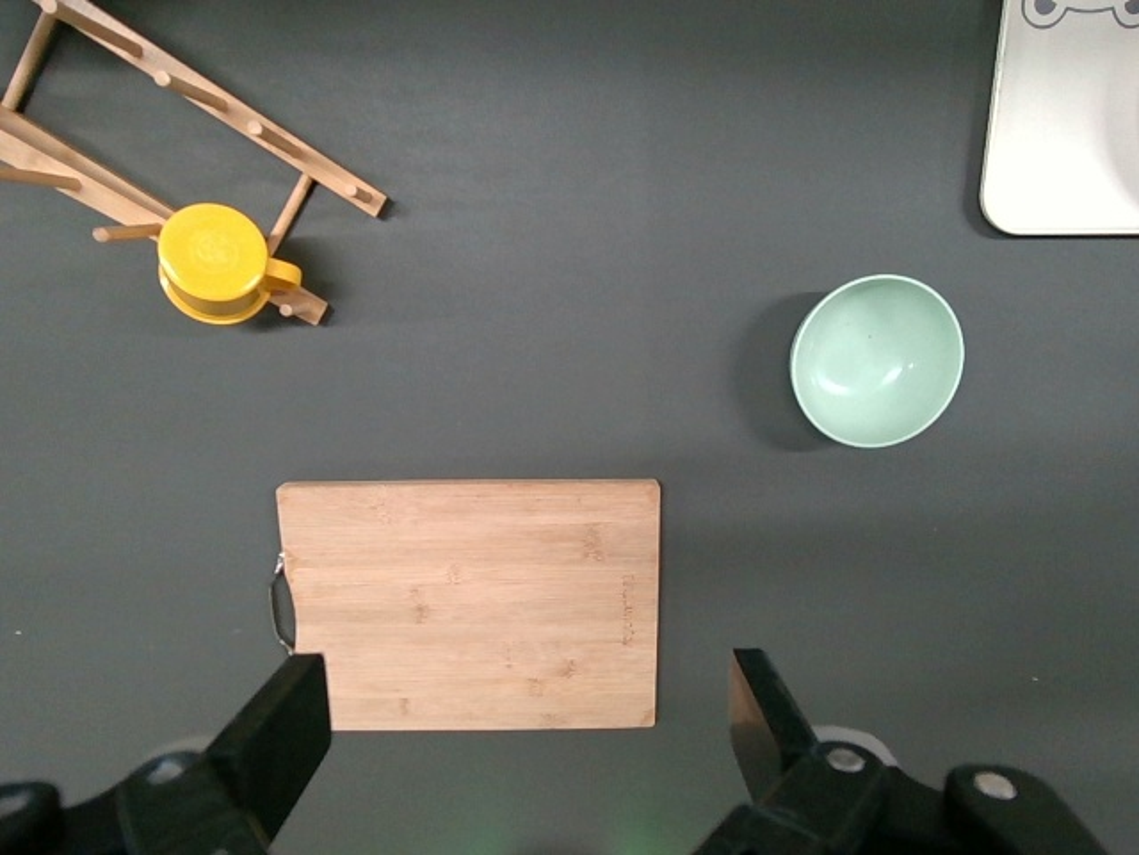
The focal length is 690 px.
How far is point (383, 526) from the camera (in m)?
0.599
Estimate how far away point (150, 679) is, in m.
0.642
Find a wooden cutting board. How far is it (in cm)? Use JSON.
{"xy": [460, 604], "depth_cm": 61.6}
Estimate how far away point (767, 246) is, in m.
0.565
